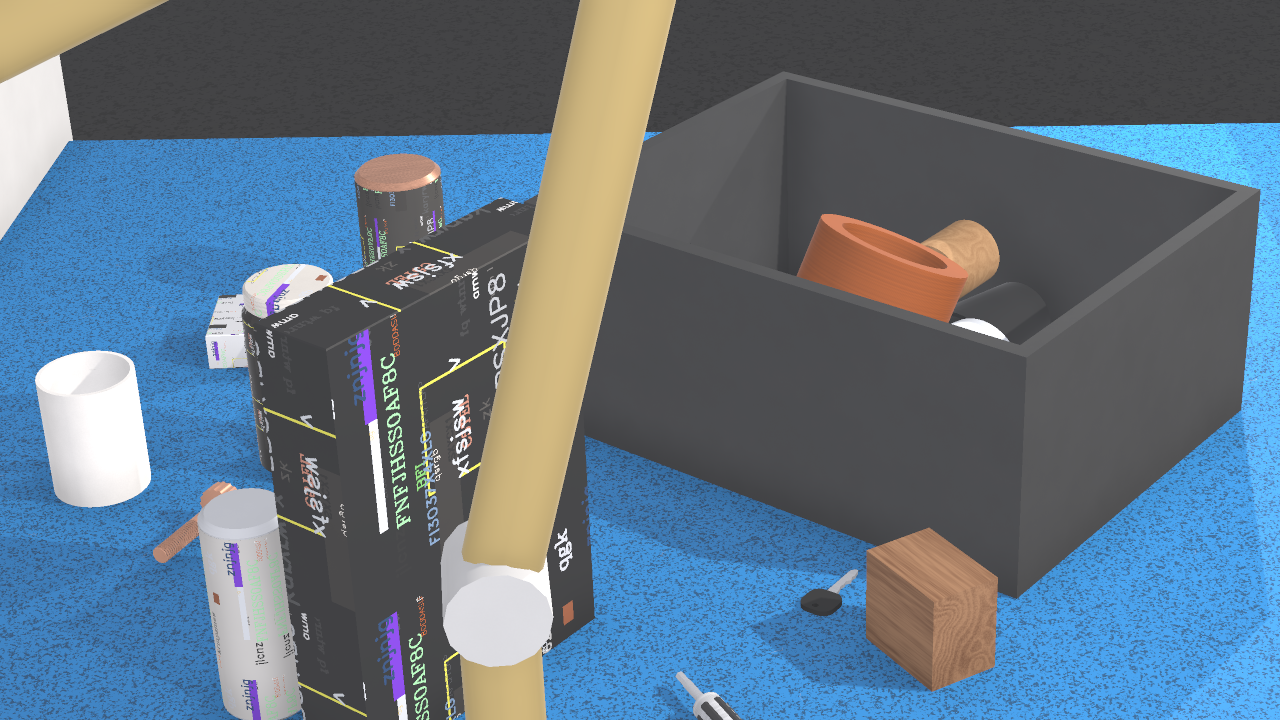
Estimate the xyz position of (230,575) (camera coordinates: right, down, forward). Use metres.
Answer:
(-0.232, 0.122, 1.361)

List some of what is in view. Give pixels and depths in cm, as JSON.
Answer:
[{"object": "box", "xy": [398, 464], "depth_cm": 130.5}, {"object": "block", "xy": [931, 608], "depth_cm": 139.0}]

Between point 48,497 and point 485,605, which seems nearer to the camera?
point 485,605

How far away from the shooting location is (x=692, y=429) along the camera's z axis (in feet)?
5.346

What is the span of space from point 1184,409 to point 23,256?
3.193 ft

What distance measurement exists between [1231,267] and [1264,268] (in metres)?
0.298

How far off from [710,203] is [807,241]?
0.118 metres

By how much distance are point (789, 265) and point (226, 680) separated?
67.5cm

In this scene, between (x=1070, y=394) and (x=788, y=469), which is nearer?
(x=1070, y=394)

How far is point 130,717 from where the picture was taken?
56.02 inches

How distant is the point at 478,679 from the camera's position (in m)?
1.228

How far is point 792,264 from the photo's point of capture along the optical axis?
6.260 ft

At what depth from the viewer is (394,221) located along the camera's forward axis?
1.819 m

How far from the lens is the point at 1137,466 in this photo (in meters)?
1.587

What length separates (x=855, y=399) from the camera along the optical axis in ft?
4.992

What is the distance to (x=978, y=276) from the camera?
1710 mm

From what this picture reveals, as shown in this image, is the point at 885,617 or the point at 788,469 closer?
the point at 885,617

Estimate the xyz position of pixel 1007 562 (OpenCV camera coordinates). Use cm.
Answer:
(22.8, 12.6, 149.2)
